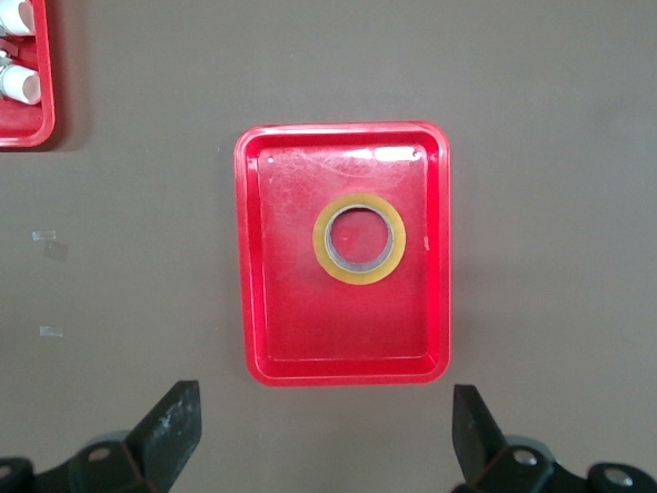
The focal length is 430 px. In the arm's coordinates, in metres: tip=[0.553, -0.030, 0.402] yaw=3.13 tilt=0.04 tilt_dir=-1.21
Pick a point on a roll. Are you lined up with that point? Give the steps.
Roll: at (360, 240)
Going straight down, the gripper lands at: (352, 258)
Gap right in the image: about 0.012 m
Gap up in the image: about 0.023 m
Image right, in the arm's axes = (cos(yaw), sin(yaw)) = (cos(3.13), sin(3.13)) = (-1.000, 0.012)
Image up, in the arm's axes = (-sin(yaw), cos(yaw)) = (-0.012, -1.000)
Move = gap right * image right + gap up * image up = 0.012 * (-1.000, 0.012) + 0.023 * (-0.012, -1.000) = (-0.012, -0.023) m
New position = tip + move = (0.553, -0.030) + (-0.012, -0.023) = (0.541, -0.053) m
Length of the move = sqrt((-0.012)^2 + (-0.023)^2) = 0.026 m
Lined up (within 0.02 m)? 0.026 >= 0.02, so no
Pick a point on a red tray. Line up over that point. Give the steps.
Red tray: at (257, 347)
Going straight down, the gripper lands at: (352, 258)
Gap right in the image: about -0.126 m
Gap up in the image: about -0.113 m
Image right, in the arm's axes = (cos(yaw), sin(yaw)) = (cos(3.13), sin(3.13)) = (-1.000, 0.012)
Image up, in the arm's axes = (-sin(yaw), cos(yaw)) = (-0.012, -1.000)
Move = gap right * image right + gap up * image up = -0.126 * (-1.000, 0.012) + (-0.113) * (-0.012, -1.000) = (0.127, 0.111) m
New position = tip + move = (0.553, -0.030) + (0.127, 0.111) = (0.680, 0.081) m
Length of the move = sqrt(0.127^2 + 0.111^2) = 0.169 m
Lined up already (within 0.02 m)? 0.169 >= 0.02, so no
